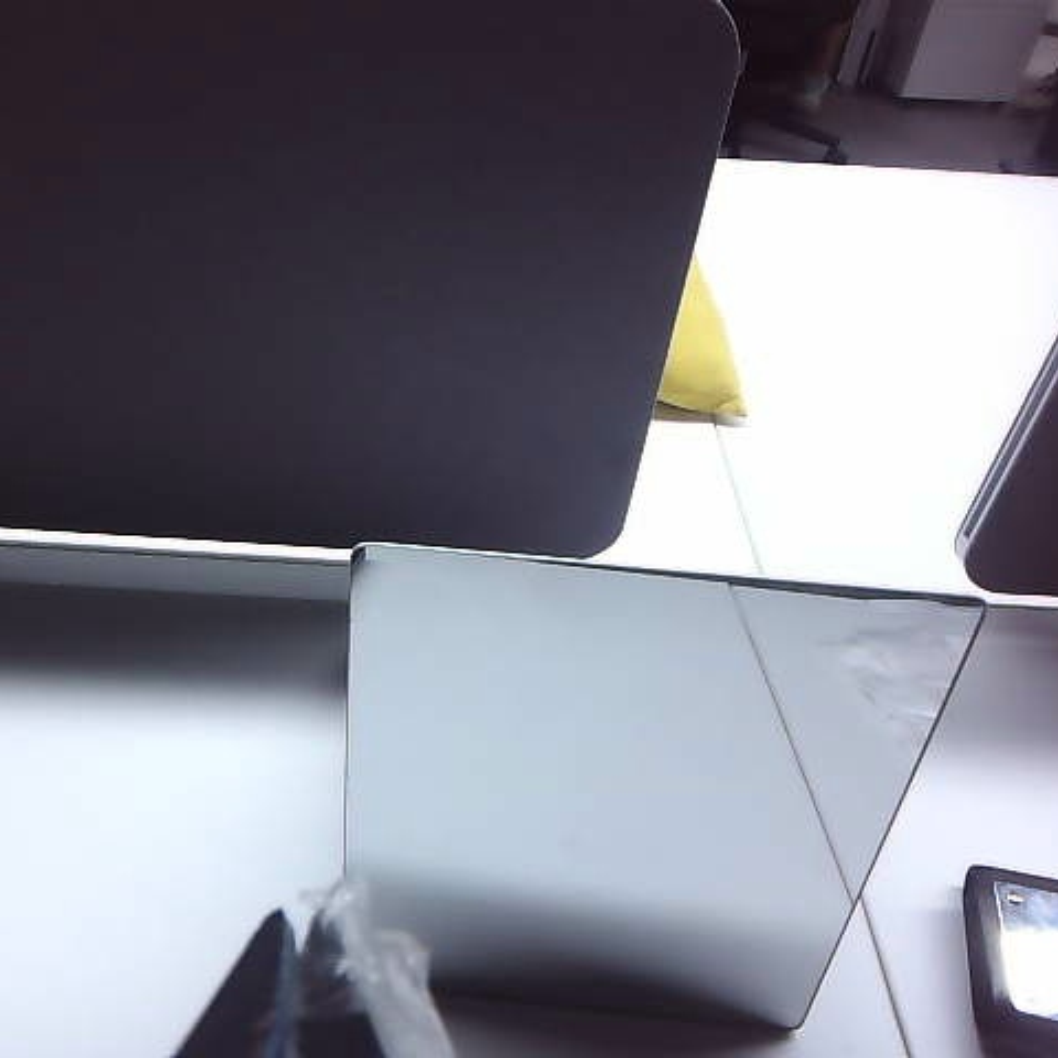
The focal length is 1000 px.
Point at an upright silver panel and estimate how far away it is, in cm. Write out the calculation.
Location: (578, 772)
Endpoints: (348, 766), (896, 816)
Size in pixels = √((896 − 348)² + (816 − 766)²) = 550 px
Physical size ≈ 19.0 cm
Depth = focal length × physical size / size in pixels = 1000 × 19.0 / 550 = 34.5 cm
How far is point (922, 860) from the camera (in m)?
0.493
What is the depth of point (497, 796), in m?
0.362
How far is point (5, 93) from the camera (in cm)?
44.8
